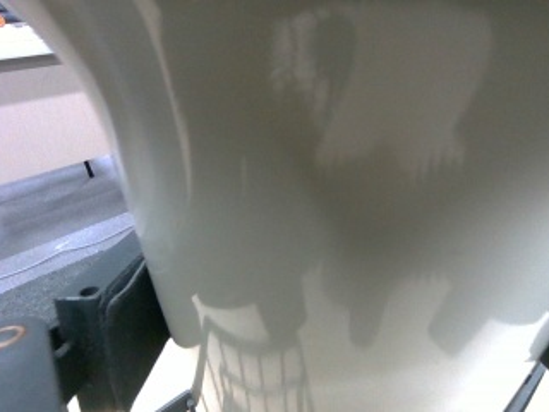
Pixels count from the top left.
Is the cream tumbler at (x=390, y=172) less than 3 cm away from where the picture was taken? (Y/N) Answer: N
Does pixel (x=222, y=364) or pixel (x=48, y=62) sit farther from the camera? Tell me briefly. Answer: Pixel (x=48, y=62) is deeper.
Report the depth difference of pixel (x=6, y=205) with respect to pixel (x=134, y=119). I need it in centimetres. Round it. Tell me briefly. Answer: Pixel (x=6, y=205) is 178 cm farther back.
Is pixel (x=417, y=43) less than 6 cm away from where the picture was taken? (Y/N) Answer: Y
